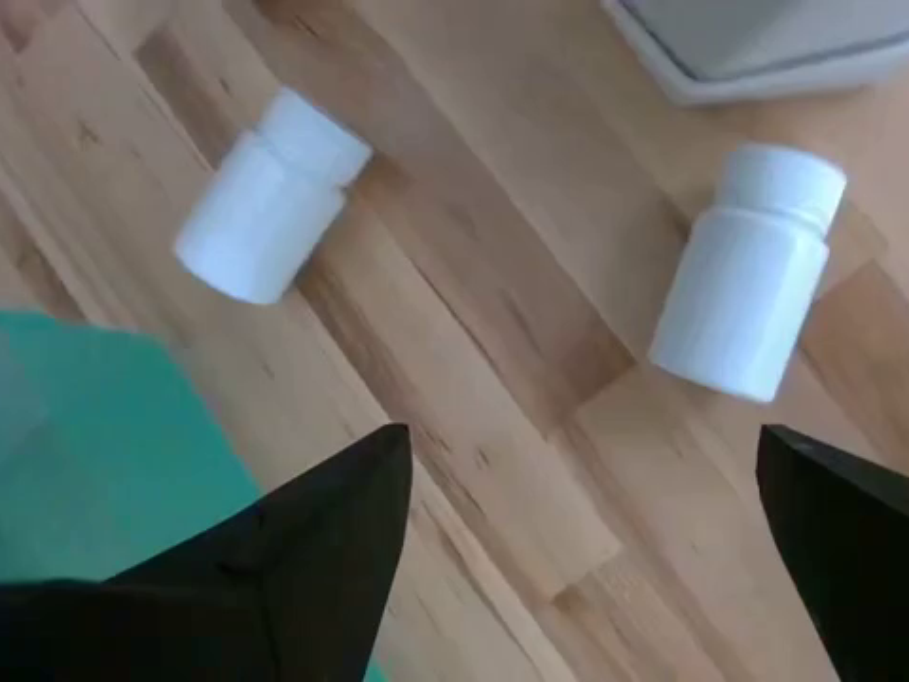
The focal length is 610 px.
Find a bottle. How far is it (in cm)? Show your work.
Position in the image: (754, 262)
Endpoints: (708, 385), (794, 150)
Size in the image = √((794 − 708)² + (385 − 150)²) = 250 px
Real size ≈ 7.0 cm
Depth = focal length × real size / size in the image = 610 × 7.0 / 250 = 17.1 cm
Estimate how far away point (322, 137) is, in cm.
20.4
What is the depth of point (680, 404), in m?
0.21
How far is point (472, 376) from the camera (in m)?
0.23
